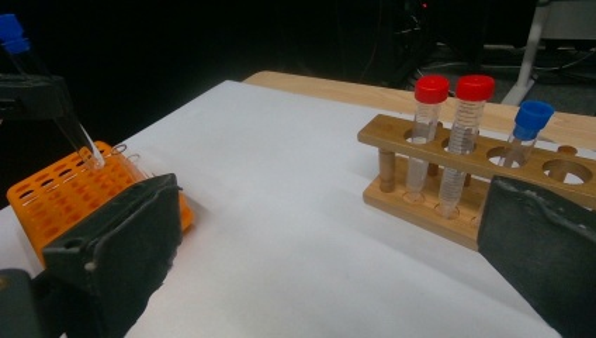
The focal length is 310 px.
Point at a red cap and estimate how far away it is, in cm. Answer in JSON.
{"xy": [430, 90], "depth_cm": 19.7}
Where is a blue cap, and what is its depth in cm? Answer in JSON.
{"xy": [534, 113], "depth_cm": 17.1}
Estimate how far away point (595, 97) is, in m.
1.33
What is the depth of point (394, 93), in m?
0.51
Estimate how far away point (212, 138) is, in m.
0.48
